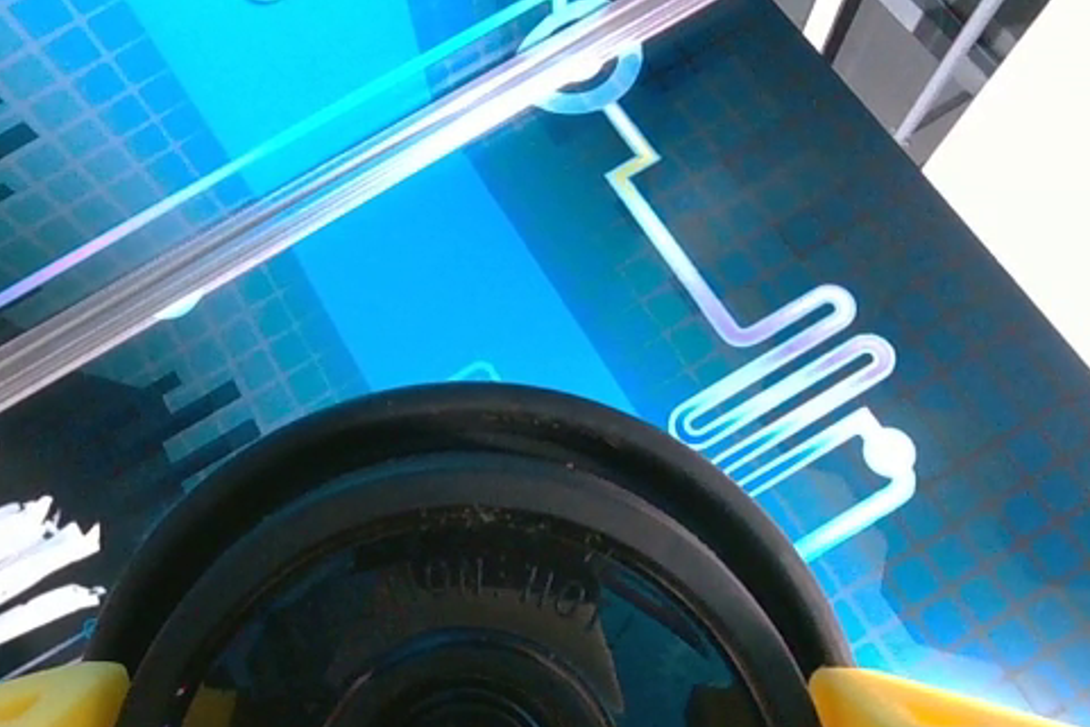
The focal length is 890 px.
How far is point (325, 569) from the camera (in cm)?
8.4
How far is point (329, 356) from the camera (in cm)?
81.6
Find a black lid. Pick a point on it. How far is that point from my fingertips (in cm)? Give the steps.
Where the fingertips would meet: at (465, 712), depth ~ 9.3 cm
Black lid: at (461, 685), depth ~ 8.3 cm
Forward = object depth - fingertip depth = 8.3 - 9.3 = -1.0 cm
Right of the fingertips ~ -0.1 cm
Down from the fingertips ~ -0.6 cm
Total distance = sqrt(forward**2 + right**2 + down**2) = sqrt((-1.0)**2 + (-0.1)**2 + (-0.6)**2) = 1.2 cm
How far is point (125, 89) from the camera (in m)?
0.641
